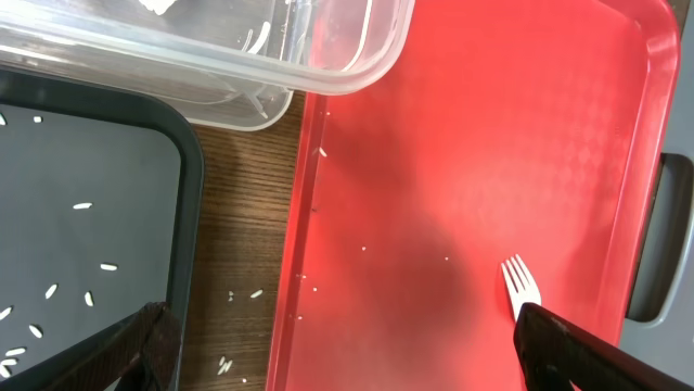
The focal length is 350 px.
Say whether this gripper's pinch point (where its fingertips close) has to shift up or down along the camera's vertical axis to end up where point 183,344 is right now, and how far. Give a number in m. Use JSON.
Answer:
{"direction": "down", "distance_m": 0.042}

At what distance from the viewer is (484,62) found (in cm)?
22.4

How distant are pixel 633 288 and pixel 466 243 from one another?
0.612 feet

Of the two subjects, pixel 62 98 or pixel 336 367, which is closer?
pixel 62 98

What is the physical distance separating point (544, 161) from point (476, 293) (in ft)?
0.355

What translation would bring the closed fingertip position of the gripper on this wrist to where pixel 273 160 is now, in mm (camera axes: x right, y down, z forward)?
(-38, -53, 89)

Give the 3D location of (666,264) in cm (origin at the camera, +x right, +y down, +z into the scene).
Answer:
(27.0, 5.8, 29.5)

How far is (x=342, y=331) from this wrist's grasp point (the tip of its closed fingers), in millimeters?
123

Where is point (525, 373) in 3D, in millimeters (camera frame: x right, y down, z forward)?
(46, 46, 91)

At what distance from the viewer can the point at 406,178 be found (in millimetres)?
213

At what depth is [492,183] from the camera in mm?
239

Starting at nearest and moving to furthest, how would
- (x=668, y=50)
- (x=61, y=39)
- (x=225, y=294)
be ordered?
(x=61, y=39) → (x=225, y=294) → (x=668, y=50)

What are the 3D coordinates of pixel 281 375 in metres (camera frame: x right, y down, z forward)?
(-0.037, 0.101, 0.198)

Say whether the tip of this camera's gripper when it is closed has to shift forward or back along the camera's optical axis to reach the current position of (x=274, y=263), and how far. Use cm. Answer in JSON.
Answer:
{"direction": "forward", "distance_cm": 9.6}

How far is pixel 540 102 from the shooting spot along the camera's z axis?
0.808 ft

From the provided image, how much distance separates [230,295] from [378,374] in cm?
10.9

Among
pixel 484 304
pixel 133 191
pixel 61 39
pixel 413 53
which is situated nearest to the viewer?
pixel 61 39

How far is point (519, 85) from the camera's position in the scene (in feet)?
0.779

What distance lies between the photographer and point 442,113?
8.53 inches

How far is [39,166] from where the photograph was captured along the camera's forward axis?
0.145m

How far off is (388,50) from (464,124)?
15.1cm

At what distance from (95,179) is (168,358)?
102mm

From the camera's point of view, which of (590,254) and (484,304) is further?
(590,254)

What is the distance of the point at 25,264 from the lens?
147mm

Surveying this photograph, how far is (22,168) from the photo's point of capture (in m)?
0.143

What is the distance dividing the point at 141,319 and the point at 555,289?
0.293m

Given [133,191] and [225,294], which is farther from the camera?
[225,294]
